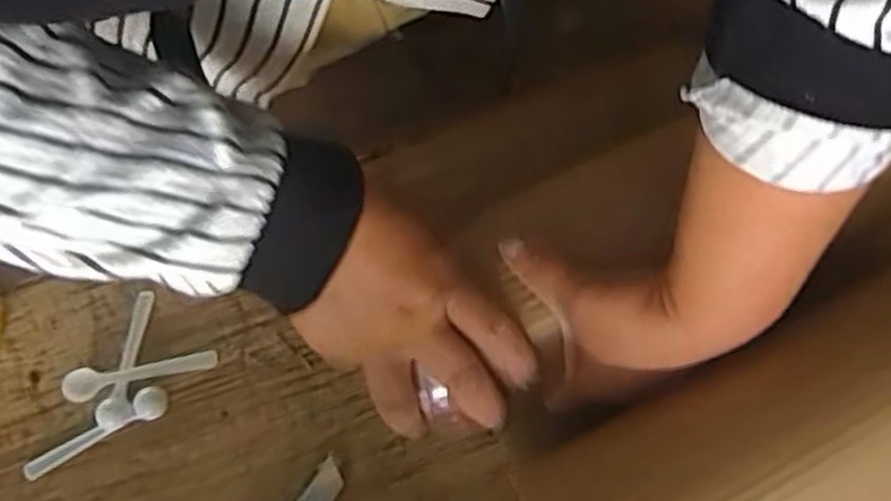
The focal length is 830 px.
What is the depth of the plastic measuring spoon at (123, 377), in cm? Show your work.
Edge pixels: (142, 290), (139, 422)
Actual span parallel to the image plane ≈ 8.6 cm
Span in pixels = √((142 − 139)² + (422 − 290)²) = 132 px
Depth = focal length × actual span ÷ span in pixels = 830 × 8.6 ÷ 132 = 54.1 cm
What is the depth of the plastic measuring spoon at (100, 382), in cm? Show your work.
Edge pixels: (61, 392), (215, 350)
Actual span parallel to the image plane ≈ 10.4 cm
Span in pixels = √((215 − 61)² + (392 − 350)²) = 160 px
Depth = focal length × actual span ÷ span in pixels = 830 × 10.4 ÷ 160 = 54.0 cm
